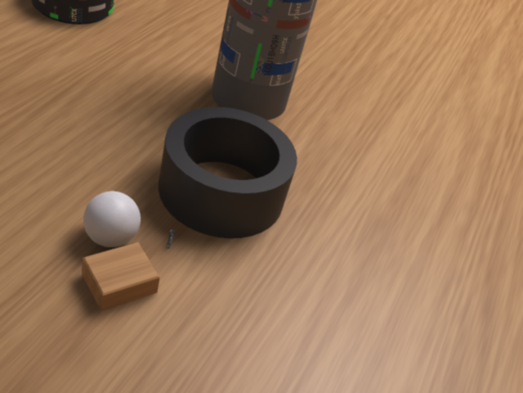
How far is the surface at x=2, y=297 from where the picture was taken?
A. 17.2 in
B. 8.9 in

A

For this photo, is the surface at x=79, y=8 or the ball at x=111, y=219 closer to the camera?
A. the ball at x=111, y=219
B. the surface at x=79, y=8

A

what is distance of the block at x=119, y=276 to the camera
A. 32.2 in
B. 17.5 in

B

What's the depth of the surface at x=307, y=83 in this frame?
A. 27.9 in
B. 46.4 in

A

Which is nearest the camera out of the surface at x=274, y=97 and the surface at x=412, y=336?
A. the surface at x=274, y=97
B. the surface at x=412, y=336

B

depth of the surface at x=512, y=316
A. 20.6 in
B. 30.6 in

A

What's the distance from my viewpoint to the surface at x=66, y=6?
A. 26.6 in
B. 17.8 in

A

